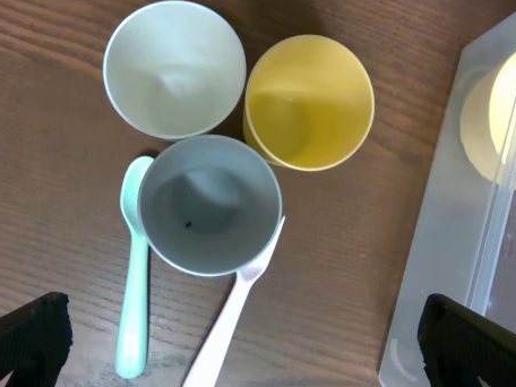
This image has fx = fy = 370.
Prompt: If a reach ended at the teal spoon at [130, 358] instead of the yellow cup at [309, 93], which way must the arm go to fix it, right or left?
Response: right

Prompt: Trading the positions of the yellow cup at [309, 93] and the teal spoon at [130, 358], which of them, the yellow cup at [309, 93] or the teal spoon at [130, 358], moves to the right?
Response: the teal spoon

